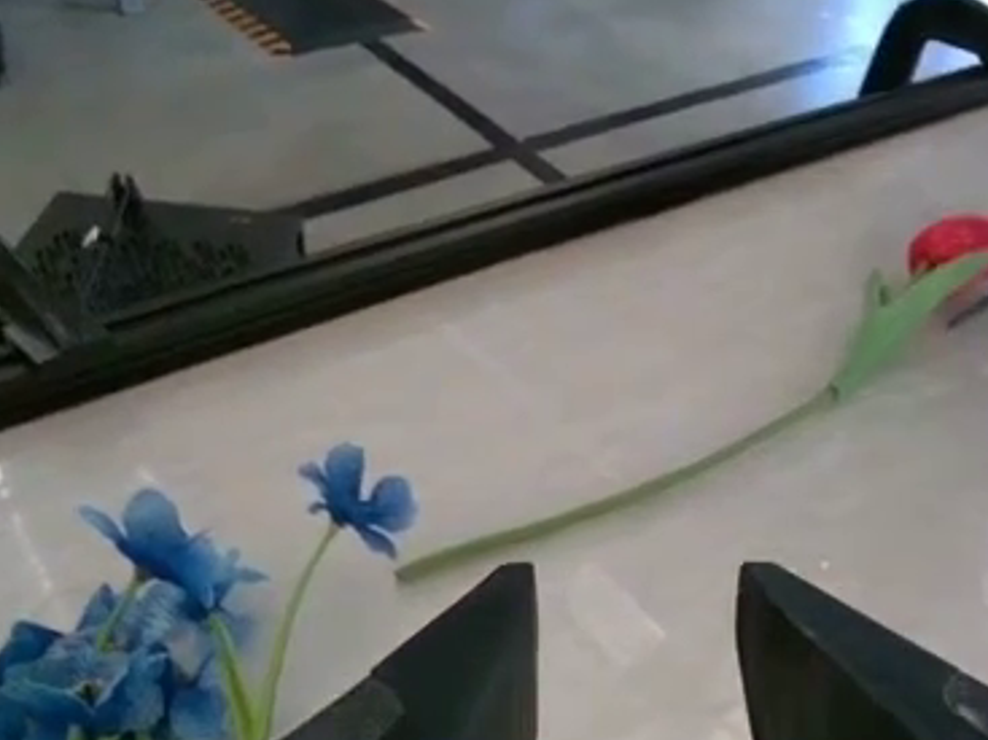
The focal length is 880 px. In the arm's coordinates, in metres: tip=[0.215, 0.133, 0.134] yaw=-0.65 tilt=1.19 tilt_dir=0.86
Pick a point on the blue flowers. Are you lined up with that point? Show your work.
Blue flowers: pixel (95, 639)
Spot straight below the gripper: below the image
Gap right in the image ~ -0.110 m
Gap up in the image ~ 0.061 m
Image right, in the arm's axes = (cos(yaw), sin(yaw)) = (cos(-0.65), sin(-0.65)) = (0.796, -0.605)
Image up, in the arm's axes = (-sin(yaw), cos(yaw)) = (0.605, 0.796)
Move = gap right * image right + gap up * image up = -0.110 * (0.796, -0.605) + 0.061 * (0.605, 0.796) = (-0.051, 0.115) m
New position = tip + move = (0.215, 0.133) + (-0.051, 0.115) = (0.164, 0.248) m
Length of the move = sqrt((-0.051)**2 + 0.115**2) = 0.126 m
Lined up (within 0.02 m)? 0.126 >= 0.02, so no
